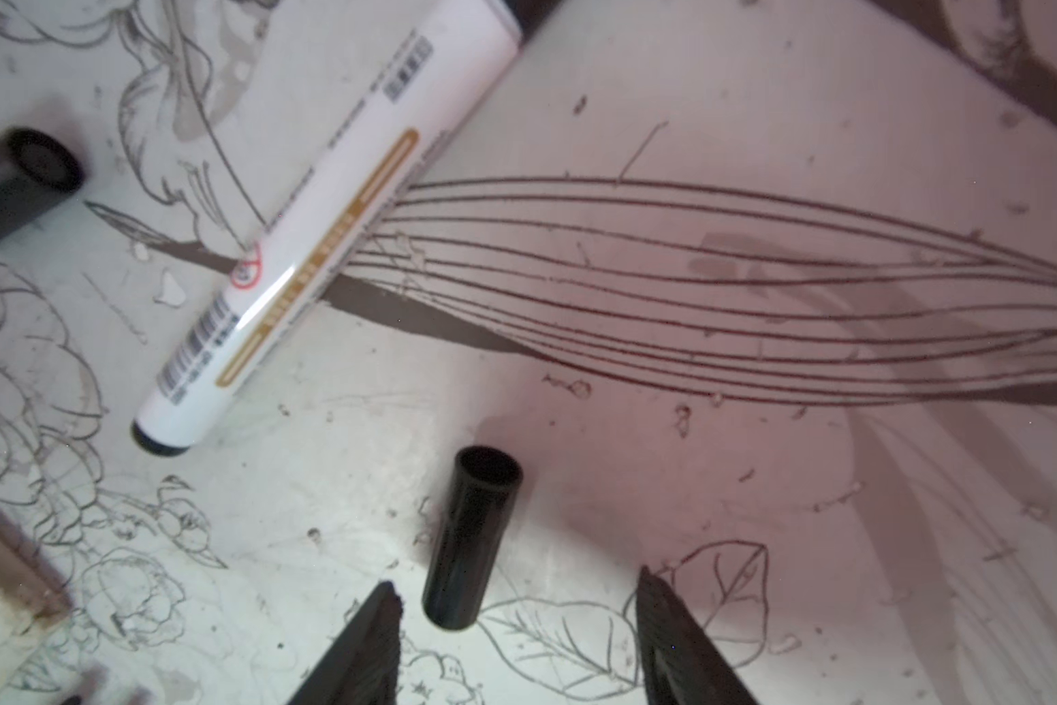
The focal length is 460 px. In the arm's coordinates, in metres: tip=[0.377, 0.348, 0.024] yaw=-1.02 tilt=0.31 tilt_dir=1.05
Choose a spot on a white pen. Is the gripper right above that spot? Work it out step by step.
White pen: at (495, 6)
Where the gripper would land: (517, 577)
Error right in the image ≈ -0.002 m
Error up in the image ≈ 0.101 m
Image right, in the arm's axes = (cos(yaw), sin(yaw)) = (cos(-1.02), sin(-1.02)) = (0.523, -0.852)
Image up, in the arm's axes = (-sin(yaw), cos(yaw)) = (0.852, 0.523)
Move = error right × image right + error up × image up = -0.002 × (0.523, -0.852) + 0.101 × (0.852, 0.523) = (0.085, 0.055) m
New position = tip + move = (0.377, 0.348) + (0.085, 0.055) = (0.462, 0.403) m
Distance to move = √(0.085² + 0.055²) = 0.101 m
Lined up (within 0.02 m)? 0.101 ≥ 0.02, so no
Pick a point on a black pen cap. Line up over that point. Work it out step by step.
Black pen cap: at (485, 474)
Where the gripper would land: (517, 577)
Error right in the image ≈ -0.006 m
Error up in the image ≈ 0.026 m
Image right, in the arm's axes = (cos(yaw), sin(yaw)) = (cos(-1.02), sin(-1.02)) = (0.523, -0.852)
Image up, in the arm's axes = (-sin(yaw), cos(yaw)) = (0.852, 0.523)
Move = error right × image right + error up × image up = -0.006 × (0.523, -0.852) + 0.026 × (0.852, 0.523) = (0.019, 0.019) m
New position = tip + move = (0.377, 0.348) + (0.019, 0.019) = (0.396, 0.367) m
Distance to move = √(0.019² + 0.019²) = 0.027 m
Already lined up (within 0.02 m)? 0.027 ≥ 0.02, so no
